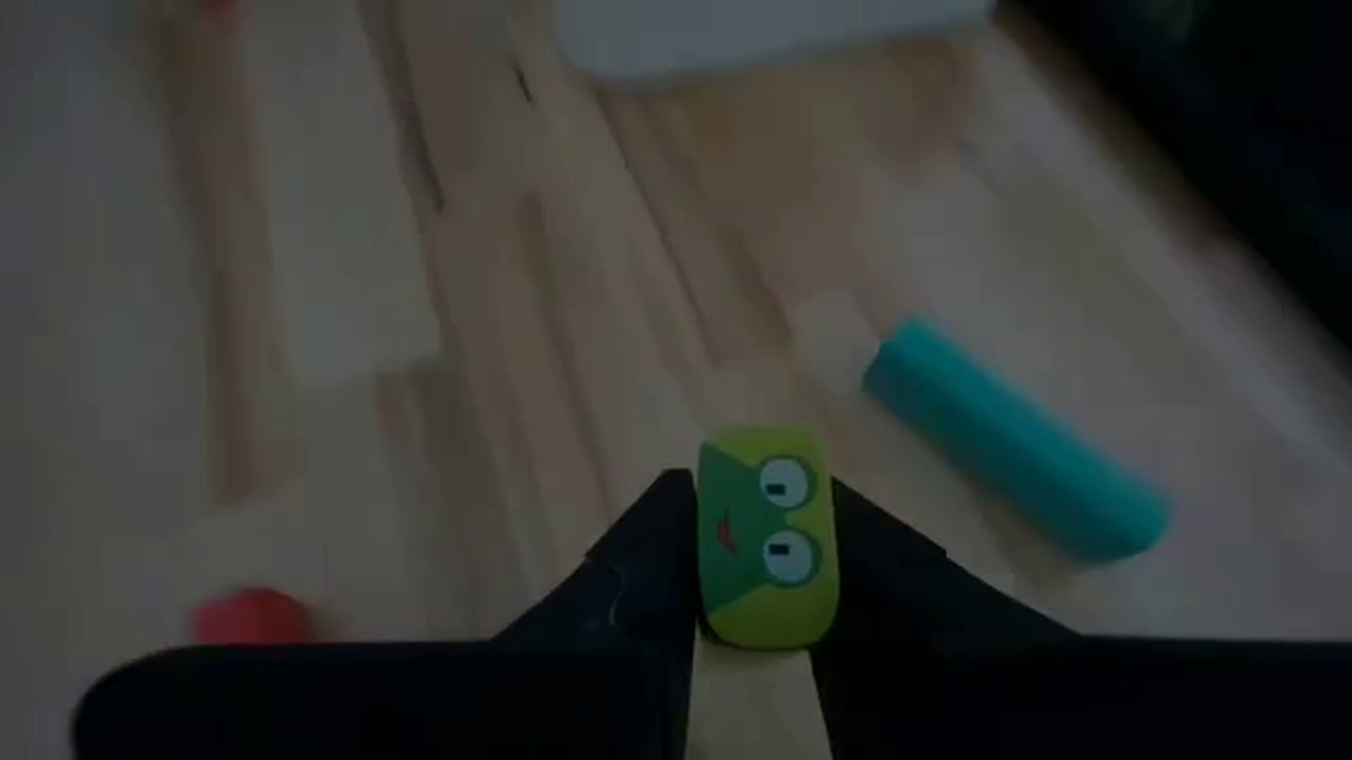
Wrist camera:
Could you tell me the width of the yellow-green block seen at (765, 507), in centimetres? I'd say 1.5 cm.
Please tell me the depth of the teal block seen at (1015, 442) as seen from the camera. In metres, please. Roughly 0.164 m from the viewpoint.
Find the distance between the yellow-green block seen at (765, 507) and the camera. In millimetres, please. Estimated at 78 mm.
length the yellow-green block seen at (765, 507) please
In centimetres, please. Roughly 2.6 cm.
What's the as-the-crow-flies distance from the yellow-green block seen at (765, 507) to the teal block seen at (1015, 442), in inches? 4.4 in
